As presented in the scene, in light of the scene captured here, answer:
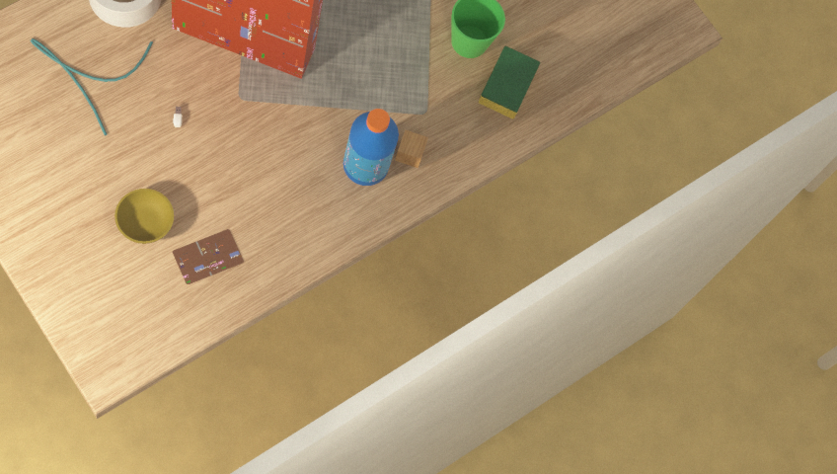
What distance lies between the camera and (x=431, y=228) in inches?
122.65

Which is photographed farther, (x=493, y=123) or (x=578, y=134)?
(x=578, y=134)

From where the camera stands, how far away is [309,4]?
2.072 meters

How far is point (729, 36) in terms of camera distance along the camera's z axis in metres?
3.353

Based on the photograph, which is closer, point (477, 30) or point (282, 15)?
point (282, 15)

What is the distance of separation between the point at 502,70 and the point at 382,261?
2.797ft

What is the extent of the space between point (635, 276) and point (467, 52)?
1.451 ft

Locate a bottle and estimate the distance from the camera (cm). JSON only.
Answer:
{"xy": [370, 147], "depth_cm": 213.1}

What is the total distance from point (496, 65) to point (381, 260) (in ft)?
2.796

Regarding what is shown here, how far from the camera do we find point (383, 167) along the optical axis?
2.194 meters

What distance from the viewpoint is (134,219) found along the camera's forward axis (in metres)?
2.178

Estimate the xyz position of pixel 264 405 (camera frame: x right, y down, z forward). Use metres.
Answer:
(-0.291, 0.317, 2.952)

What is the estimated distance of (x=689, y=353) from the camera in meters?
3.102

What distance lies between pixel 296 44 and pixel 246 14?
3.27 inches

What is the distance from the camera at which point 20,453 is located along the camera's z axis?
2862 mm

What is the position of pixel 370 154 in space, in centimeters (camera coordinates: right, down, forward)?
(-6.5, -11.2, 213.8)

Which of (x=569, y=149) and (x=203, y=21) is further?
(x=569, y=149)

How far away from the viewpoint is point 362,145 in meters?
2.133
